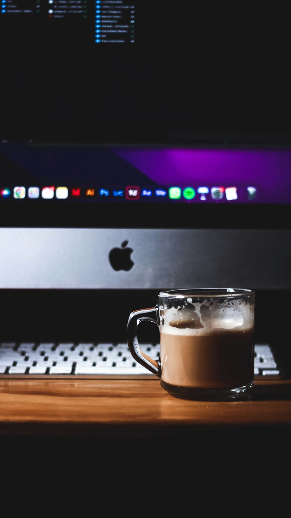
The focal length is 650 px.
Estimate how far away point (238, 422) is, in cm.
46.5
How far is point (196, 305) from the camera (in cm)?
51.7
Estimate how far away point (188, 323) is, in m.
0.517
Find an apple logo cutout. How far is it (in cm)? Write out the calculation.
Pixel: (121, 257)
Edges: (118, 271), (124, 241)
Apparent span = sqrt((124 - 118)**2 + (271 - 241)**2) = 31 px
Real span ~ 3.4 cm
Depth = focal length * real span / apparent span = 650 * 3.4 / 31 = 71.3 cm
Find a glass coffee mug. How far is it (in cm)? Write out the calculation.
Pixel: (200, 342)
Edges: (130, 316), (253, 361)
Apparent span = sqrt((253 - 130)**2 + (361 - 316)**2) = 131 px
Real span ~ 10.4 cm
Depth = focal length * real span / apparent span = 650 * 10.4 / 131 = 51.6 cm
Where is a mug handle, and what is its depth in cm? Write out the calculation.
Pixel: (133, 337)
Edges: (140, 309), (146, 368)
Apparent span = sqrt((146 - 140)**2 + (368 - 309)**2) = 59 px
Real span ~ 5.0 cm
Depth = focal length * real span / apparent span = 650 * 5.0 / 59 = 55.1 cm
